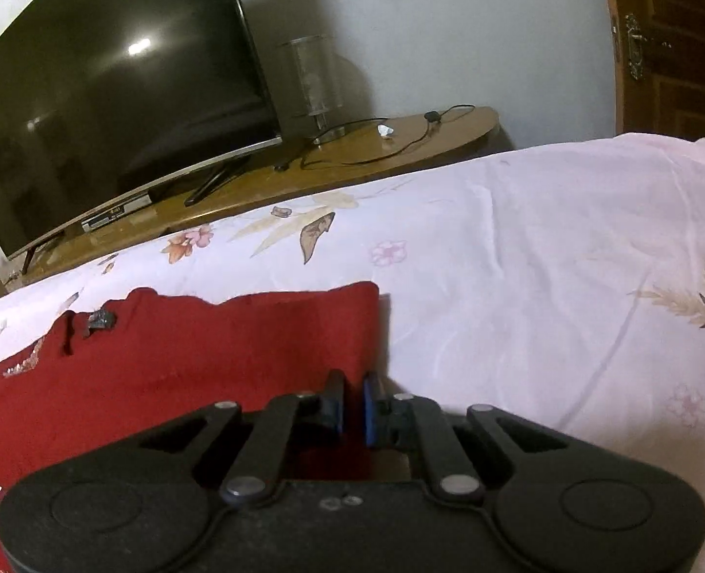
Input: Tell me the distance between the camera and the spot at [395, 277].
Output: 21.6 centimetres.
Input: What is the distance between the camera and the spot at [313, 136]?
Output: Close to 85.5 centimetres.
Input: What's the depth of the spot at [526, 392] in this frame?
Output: Around 13.4 centimetres.
